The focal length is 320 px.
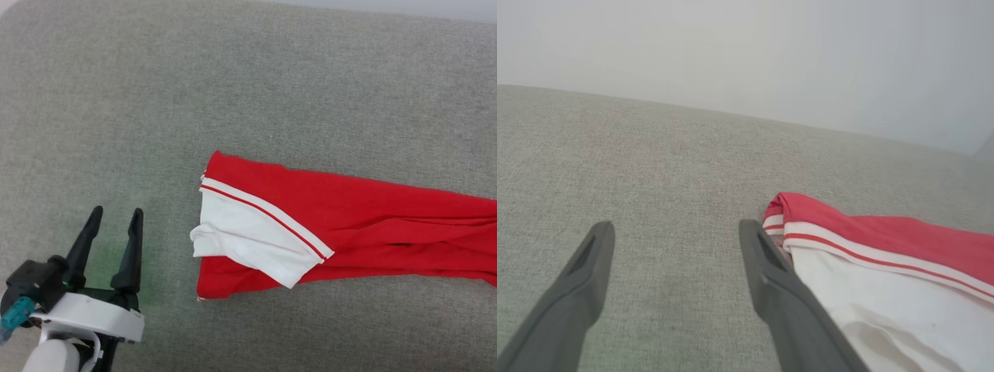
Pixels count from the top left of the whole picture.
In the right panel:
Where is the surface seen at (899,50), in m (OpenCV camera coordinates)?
(0.266, -0.239, 0.597)

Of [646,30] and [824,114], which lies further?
[824,114]

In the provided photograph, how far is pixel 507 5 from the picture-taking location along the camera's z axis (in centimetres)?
42.1

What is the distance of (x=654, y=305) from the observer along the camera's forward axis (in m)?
0.165

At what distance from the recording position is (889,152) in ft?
1.276

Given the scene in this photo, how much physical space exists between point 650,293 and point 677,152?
14.7 cm

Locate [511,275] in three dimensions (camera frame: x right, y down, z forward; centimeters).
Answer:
(-12.9, 5.1, 15.4)

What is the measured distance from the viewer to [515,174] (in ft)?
0.699

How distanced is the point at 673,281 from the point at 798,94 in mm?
512

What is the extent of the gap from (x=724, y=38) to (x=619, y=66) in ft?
0.617

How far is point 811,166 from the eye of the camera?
1.035ft

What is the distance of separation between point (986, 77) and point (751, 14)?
0.467 metres

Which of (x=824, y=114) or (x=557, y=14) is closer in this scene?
(x=557, y=14)

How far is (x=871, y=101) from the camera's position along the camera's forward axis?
25.63 inches

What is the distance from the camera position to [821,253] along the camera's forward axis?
0.699 feet

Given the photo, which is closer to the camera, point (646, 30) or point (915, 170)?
point (915, 170)

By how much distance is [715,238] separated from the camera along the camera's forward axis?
213 mm

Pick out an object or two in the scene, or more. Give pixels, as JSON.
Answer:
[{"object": "garment", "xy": [945, 257]}]
